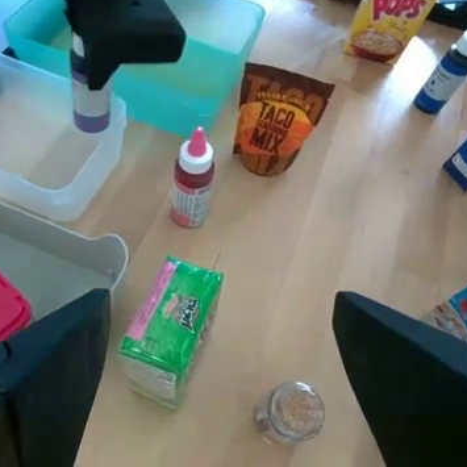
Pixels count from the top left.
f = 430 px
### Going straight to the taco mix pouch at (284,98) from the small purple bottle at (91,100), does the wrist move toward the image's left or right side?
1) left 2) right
2)

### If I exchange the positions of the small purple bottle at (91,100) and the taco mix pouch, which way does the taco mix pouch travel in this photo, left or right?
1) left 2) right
1)

